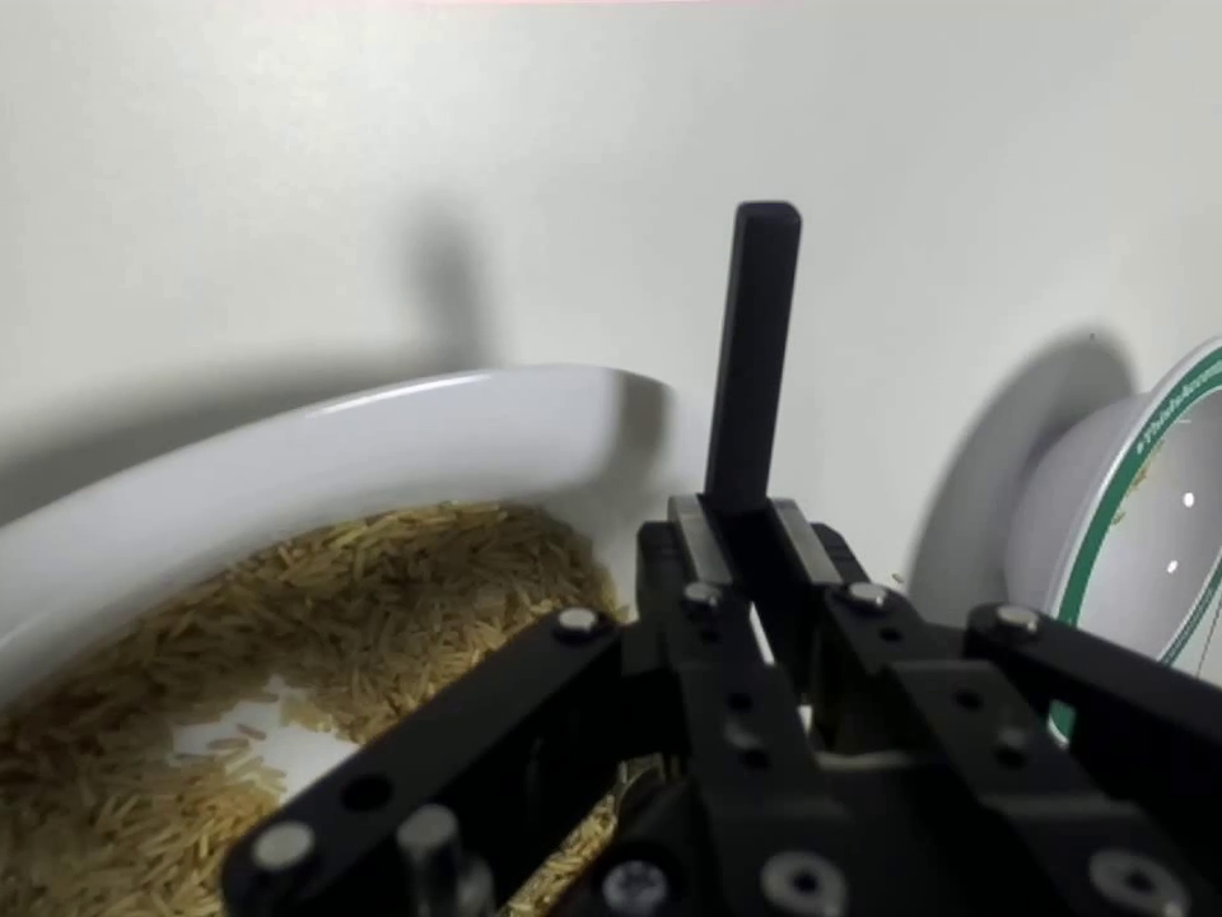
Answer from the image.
Of the brown rice located at (x=378, y=600) and the spoon located at (x=754, y=344), nearest the camera position is the spoon.
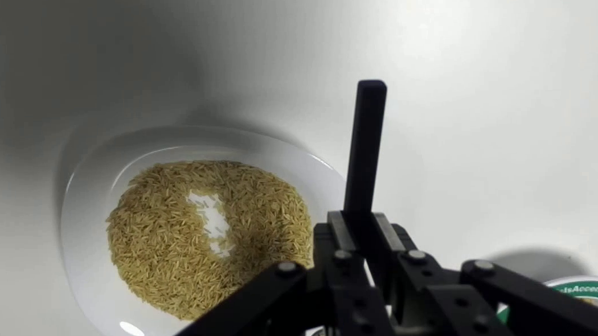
Of the white dish located at (x=89, y=263) and the spoon located at (x=367, y=144), nearest the camera position is the spoon.
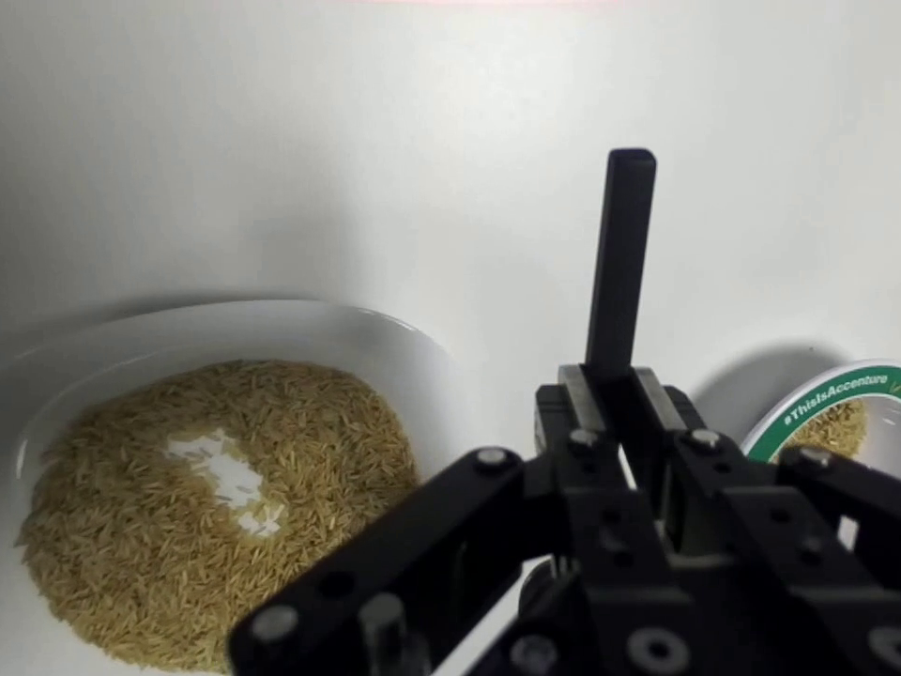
Of the spoon located at (x=622, y=254) and the white dish located at (x=267, y=330), nearest the camera position is the spoon.
